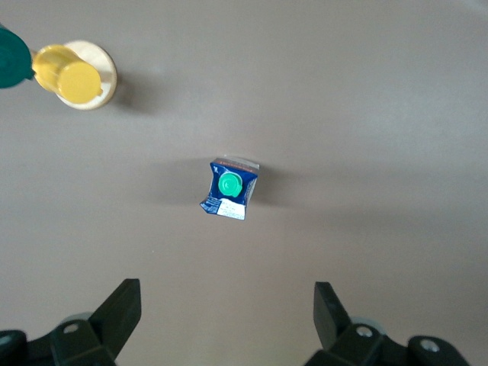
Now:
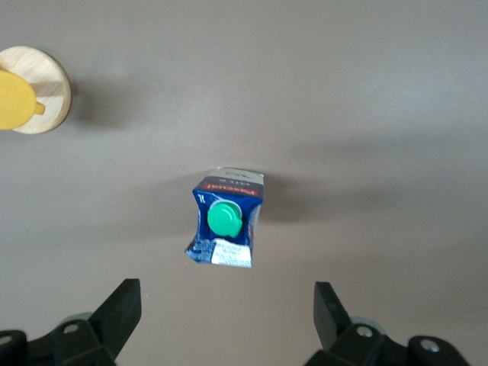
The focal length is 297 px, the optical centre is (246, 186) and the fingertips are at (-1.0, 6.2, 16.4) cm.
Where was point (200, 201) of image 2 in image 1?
[215, 171]
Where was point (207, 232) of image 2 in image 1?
[216, 193]
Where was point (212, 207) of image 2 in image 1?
[222, 176]
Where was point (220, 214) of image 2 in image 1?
[228, 181]
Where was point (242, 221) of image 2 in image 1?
[242, 187]
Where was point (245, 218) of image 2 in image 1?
[244, 185]
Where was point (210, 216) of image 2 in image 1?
[220, 182]
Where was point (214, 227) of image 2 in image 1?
[222, 189]
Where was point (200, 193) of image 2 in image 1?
[215, 165]
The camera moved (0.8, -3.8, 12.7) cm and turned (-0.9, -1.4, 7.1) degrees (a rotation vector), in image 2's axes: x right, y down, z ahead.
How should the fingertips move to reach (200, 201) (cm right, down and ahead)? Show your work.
Same point in image 1: (215, 171)
Lens distortion: small
With the camera's turn undone = (215, 171) rotated by (0.9, 1.4, -7.1) degrees = (220, 170)
Parallax in y = 170 − 201 = -31 px
Pixels from centre = 170 − 186 = -16 px
Depth = (focal length × move down − pixels from centre × move ahead) ÷ parallax = (297 × (-3.8) − (-16) × 12.7) ÷ (-31) = (-1128.6 − (-203.2)) ÷ (-31) = -925.4 ÷ (-31) = 29.9 cm
Right of the camera = (x − centre x) × depth ÷ focal length = (200 − 246) × 29.9 ÷ 297 = -4.6 cm
Down from the camera = (y − centre y) × depth ÷ focal length = (201 − 186) × 29.9 ÷ 297 = 1.5 cm
From the fingertips = (right, down, depth) − fingertips = (-4.6, 1.5, 29.9) − (-1.0, 6.2, 16.4) = (-3.6, -4.7, 13.5) cm
If I closed now, would that point be between the fingertips? no
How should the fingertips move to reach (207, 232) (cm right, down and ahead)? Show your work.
Same point in image 1: (216, 193)
Lens distortion: small
With the camera's turn undone = (216, 193) rotated by (0.9, 1.4, -7.1) degrees = (224, 192)
Parallax in y = 192 − 232 = -40 px
Pixels from centre = 192 − 186 = 6 px
Depth = (focal length × move down − pixels from centre × move ahead) ÷ parallax = (297 × (-3.8) − 6 × 12.7) ÷ (-40) = (-1128.6 − 76.2) ÷ (-40) = -1204.8 ÷ (-40) = 30.1 cm
Right of the camera = (x − centre x) × depth ÷ focal length = (207 − 246) × 30.1 ÷ 297 = -4.0 cm
Down from the camera = (y − centre y) × depth ÷ focal length = (232 − 186) × 30.1 ÷ 297 = 4.7 cm
From the fingertips = (right, down, depth) − fingertips = (-4.0, 4.7, 30.1) − (-1.0, 6.2, 16.4) = (-3.0, -1.5, 13.7) cm
If I closed now, would that point be between the fingertips? no
